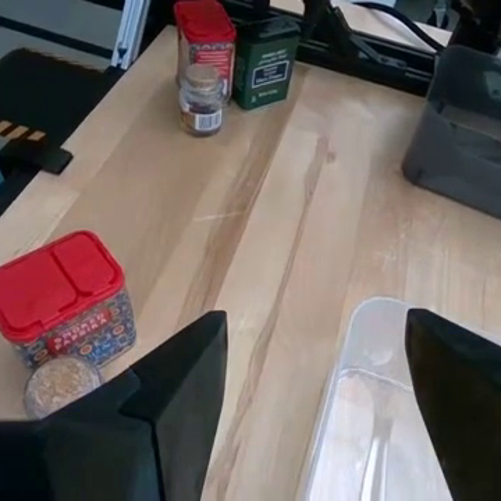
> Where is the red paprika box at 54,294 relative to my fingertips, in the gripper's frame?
left by 12.4 centimetres, down by 4.8 centimetres, forward by 11.6 centimetres
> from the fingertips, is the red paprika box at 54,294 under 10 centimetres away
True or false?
false
